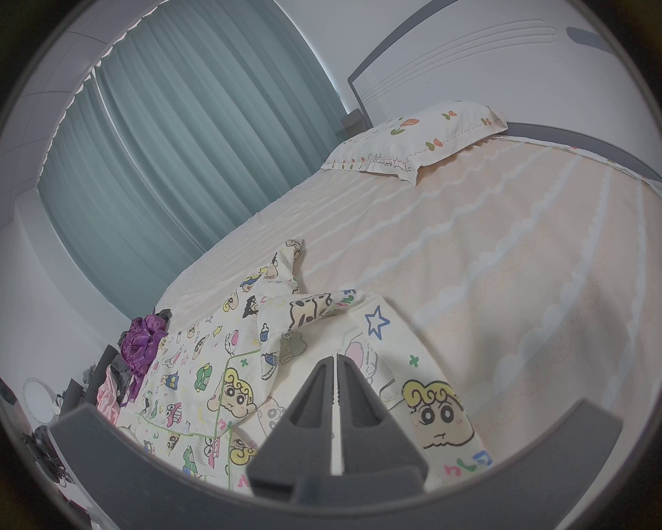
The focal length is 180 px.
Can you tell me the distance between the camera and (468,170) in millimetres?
251

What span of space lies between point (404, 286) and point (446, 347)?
71 mm

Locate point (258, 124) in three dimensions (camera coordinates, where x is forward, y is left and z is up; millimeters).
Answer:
(1045, 533, 1037)

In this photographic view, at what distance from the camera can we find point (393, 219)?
0.838ft

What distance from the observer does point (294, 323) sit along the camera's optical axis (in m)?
0.137

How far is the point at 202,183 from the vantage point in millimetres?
1123

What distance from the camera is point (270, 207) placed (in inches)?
37.75

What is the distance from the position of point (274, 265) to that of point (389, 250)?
0.170 metres

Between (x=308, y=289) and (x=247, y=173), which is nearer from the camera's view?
(x=308, y=289)

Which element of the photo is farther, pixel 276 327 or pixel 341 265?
pixel 341 265

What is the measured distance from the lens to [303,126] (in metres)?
1.184

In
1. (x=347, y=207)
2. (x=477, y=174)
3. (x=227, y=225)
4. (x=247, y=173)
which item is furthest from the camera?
(x=227, y=225)

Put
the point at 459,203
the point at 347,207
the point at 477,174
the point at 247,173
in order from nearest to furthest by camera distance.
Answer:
the point at 459,203 < the point at 477,174 < the point at 347,207 < the point at 247,173

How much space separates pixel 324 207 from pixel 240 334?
35.6 cm

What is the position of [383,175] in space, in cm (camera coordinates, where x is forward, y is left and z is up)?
(41.6, -13.4, 23.0)

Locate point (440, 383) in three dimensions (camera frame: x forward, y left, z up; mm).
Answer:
(76, -59, -63)

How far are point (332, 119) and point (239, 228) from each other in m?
1.128

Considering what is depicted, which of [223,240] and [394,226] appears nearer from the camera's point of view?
[394,226]

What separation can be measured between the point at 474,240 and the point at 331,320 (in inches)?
6.72

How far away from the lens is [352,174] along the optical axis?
0.544m

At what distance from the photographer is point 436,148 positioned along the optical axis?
29.9cm

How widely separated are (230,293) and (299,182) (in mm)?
1229

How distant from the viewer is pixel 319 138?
4.157 feet
